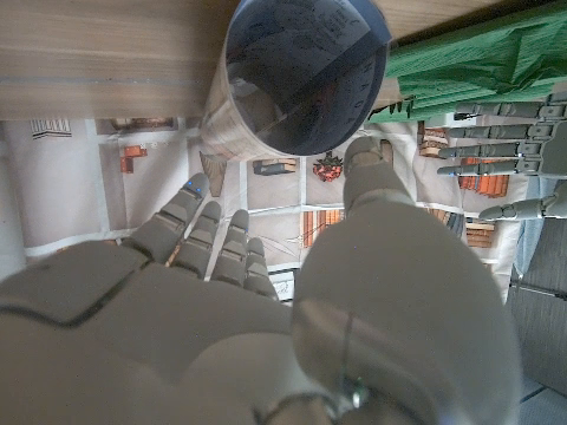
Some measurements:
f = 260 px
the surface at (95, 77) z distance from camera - 300 mm
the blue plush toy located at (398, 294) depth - not in the image
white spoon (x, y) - not found
